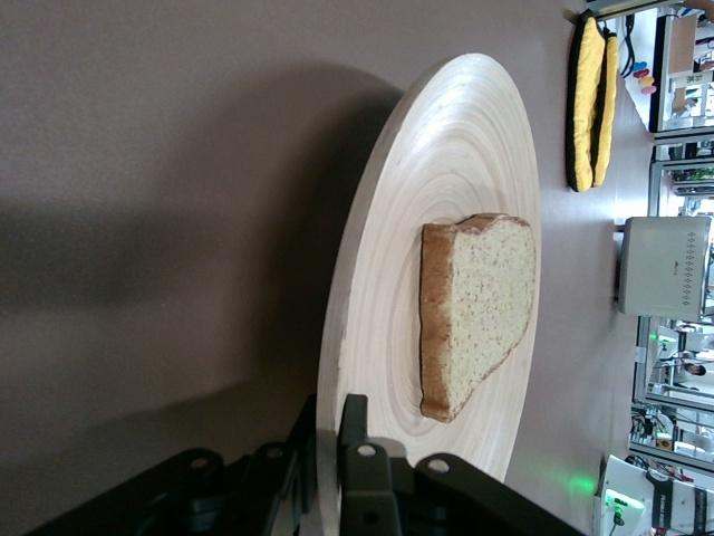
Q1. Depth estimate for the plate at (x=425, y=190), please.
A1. 0.233 meters

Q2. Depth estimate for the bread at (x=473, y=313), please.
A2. 0.262 meters

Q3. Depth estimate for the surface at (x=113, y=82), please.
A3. 0.135 meters

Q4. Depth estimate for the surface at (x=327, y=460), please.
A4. 0.132 meters

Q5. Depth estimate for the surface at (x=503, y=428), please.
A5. 0.338 meters

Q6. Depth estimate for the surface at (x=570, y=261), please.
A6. 0.646 meters

